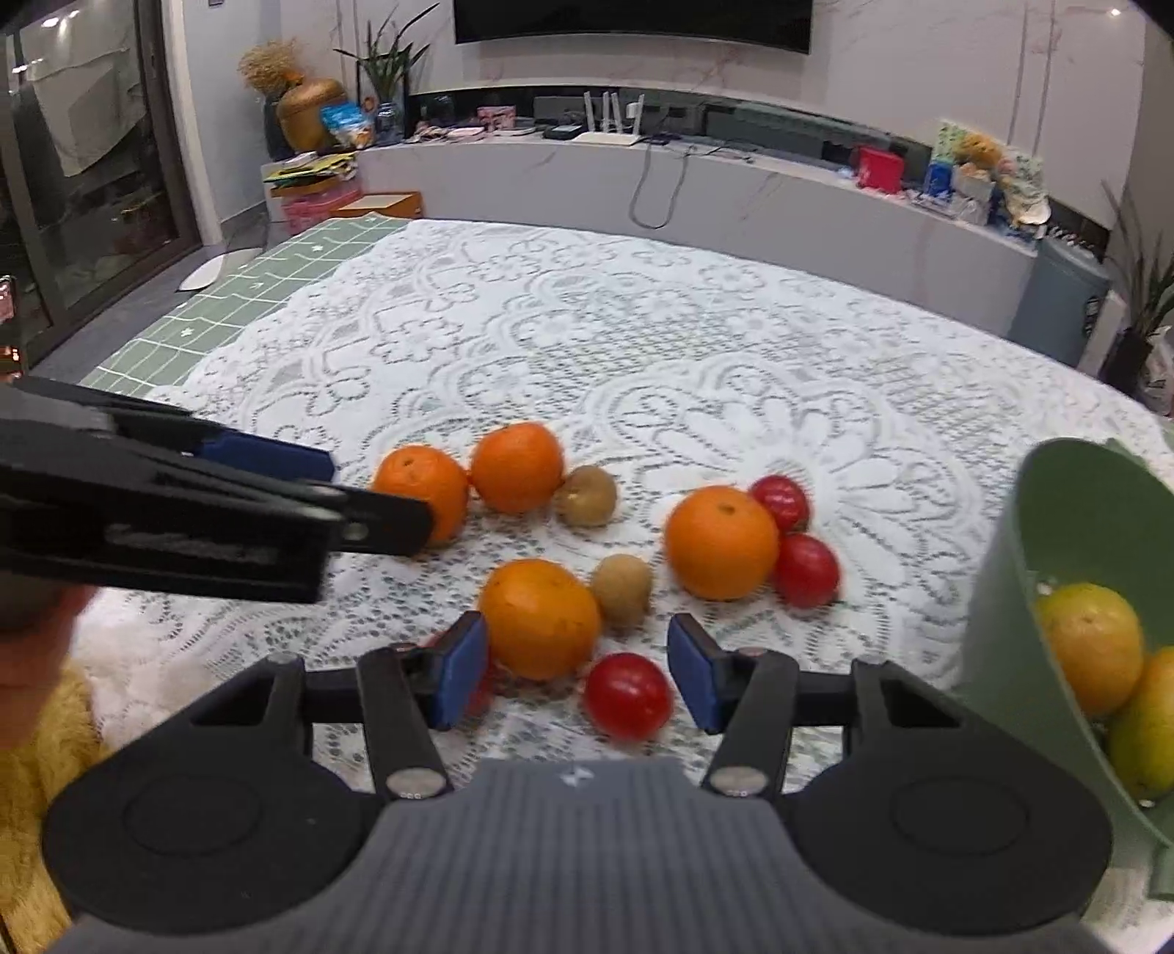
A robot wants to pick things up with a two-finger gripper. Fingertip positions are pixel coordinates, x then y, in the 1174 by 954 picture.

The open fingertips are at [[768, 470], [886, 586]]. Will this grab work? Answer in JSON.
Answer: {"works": false, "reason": "slips"}

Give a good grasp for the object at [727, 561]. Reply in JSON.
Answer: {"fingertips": [[657, 525], [847, 592]]}

